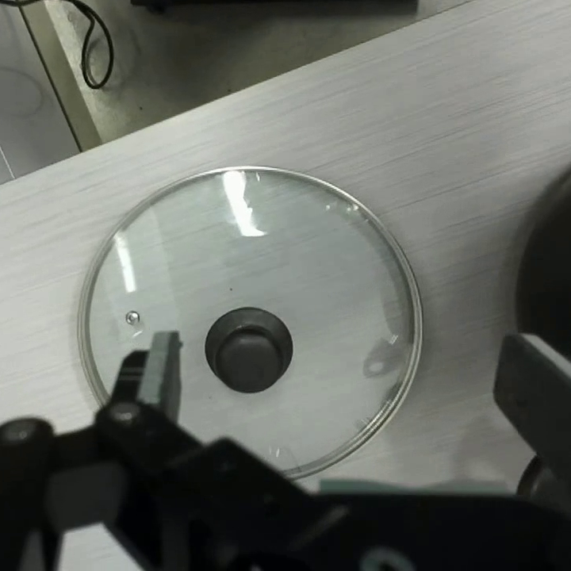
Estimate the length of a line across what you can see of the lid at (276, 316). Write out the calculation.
True span ~ 25.3 cm
Edge pixels: (99, 249), (416, 370)
Apparent span = sqrt((416 - 99)**2 + (370 - 249)**2) = 339 px
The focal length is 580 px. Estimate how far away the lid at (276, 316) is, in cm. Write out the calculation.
Distance = focal length * true span / apparent span = 580 * 25.3 / 339 = 43.3 cm
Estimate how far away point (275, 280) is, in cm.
42.6
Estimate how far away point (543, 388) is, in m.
0.139
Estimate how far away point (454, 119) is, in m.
0.391
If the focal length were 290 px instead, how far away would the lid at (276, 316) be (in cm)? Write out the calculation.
Distance = focal length * true span / apparent span = 290 * 25.3 / 339 = 21.6 cm
